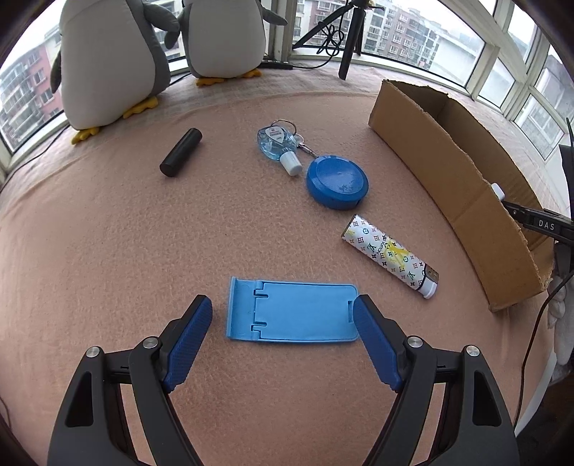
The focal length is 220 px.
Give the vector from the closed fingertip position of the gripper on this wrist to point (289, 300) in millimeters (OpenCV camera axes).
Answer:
(4, 1, -9)

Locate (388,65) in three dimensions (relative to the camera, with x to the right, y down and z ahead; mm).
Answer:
(270, -443, 384)

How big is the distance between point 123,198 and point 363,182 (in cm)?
19.9

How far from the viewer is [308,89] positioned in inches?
10.28

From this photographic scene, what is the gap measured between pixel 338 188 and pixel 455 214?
11.6 cm

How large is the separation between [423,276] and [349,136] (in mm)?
158

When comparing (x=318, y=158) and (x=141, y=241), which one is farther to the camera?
(x=318, y=158)

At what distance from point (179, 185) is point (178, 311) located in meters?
0.098

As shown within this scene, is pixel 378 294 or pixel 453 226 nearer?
pixel 378 294

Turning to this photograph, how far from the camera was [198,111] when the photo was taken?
0.699 ft

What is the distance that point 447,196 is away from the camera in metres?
0.155

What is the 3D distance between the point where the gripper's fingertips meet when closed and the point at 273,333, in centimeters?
2.5

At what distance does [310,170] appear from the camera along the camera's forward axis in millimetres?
160

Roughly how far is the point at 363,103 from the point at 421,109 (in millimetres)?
135

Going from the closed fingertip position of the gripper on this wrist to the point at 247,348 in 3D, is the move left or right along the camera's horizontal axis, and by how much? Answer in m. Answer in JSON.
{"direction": "left", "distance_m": 0.019}

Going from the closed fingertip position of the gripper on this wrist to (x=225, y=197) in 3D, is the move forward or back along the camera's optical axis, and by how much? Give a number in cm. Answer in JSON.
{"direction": "forward", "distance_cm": 2.7}

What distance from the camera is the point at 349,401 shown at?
0.099 m

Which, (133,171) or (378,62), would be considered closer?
(133,171)

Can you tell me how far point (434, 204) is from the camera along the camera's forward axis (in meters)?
0.174

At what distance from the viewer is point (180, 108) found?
0.221 m

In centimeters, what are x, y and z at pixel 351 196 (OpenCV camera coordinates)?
(4.9, -3.0, 15.0)

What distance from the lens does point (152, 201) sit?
15.1 centimetres

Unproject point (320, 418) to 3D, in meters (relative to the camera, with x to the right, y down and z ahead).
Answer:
(0.022, 0.102, 0.094)

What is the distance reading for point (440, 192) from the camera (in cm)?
16.2

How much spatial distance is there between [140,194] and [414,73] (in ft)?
2.331

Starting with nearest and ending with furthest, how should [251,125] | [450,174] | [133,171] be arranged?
[450,174]
[133,171]
[251,125]

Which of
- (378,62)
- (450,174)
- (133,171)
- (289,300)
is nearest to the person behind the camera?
(289,300)
